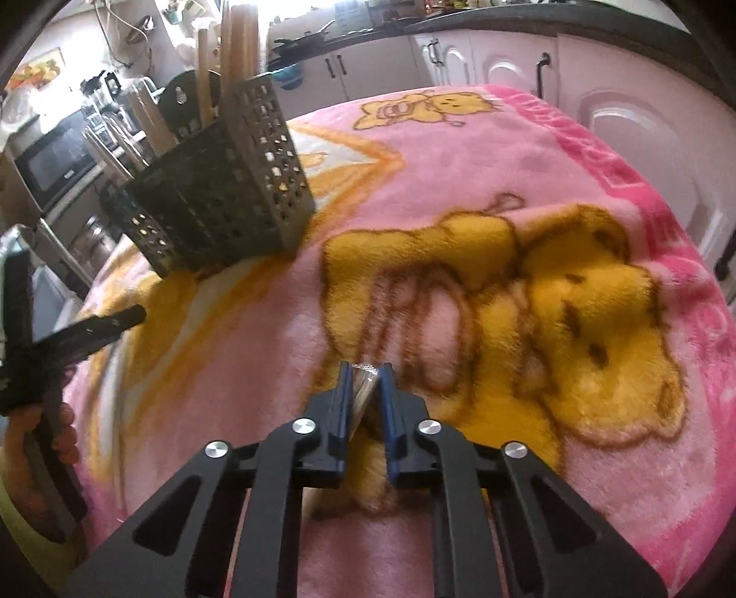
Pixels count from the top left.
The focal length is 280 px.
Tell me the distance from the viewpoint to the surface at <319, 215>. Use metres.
0.214 m from the camera.
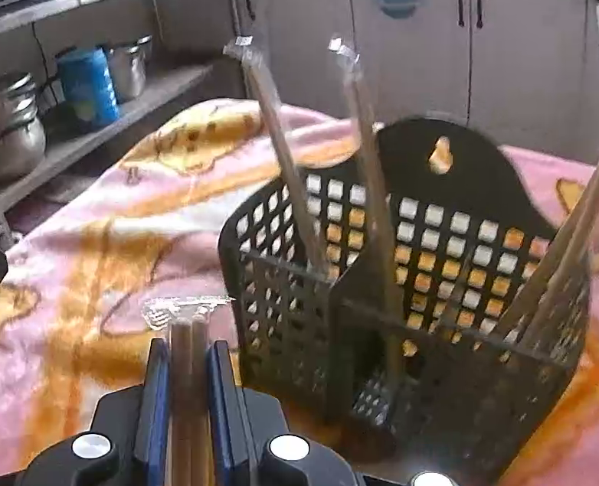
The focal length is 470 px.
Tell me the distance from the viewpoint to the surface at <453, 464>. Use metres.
0.227 m from the camera.
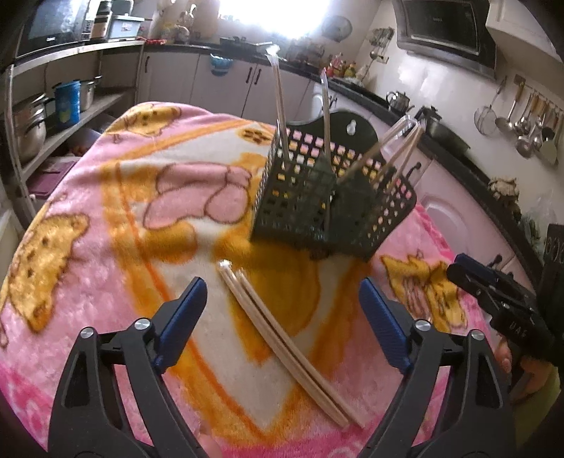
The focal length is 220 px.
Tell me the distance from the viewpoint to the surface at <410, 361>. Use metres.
0.054 m from the camera.
